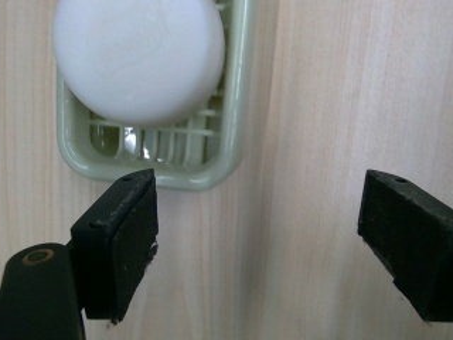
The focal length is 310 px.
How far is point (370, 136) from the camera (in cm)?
16.2
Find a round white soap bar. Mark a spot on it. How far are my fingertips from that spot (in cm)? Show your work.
Where the fingertips would meet: pixel (258, 190), depth ≈ 11.4 cm
Round white soap bar: pixel (139, 47), depth ≈ 11.3 cm
Forward = object depth - fingertip depth = 11.3 - 11.4 = -0.1 cm
Right of the fingertips ≈ -4.4 cm
Down from the fingertips ≈ -5.3 cm
Distance = sqrt(forward^2 + right^2 + down^2) = sqrt((-0.1)^2 + (-4.4)^2 + (-5.3)^2) = 6.9 cm
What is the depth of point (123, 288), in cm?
7.2
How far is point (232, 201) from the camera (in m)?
0.17
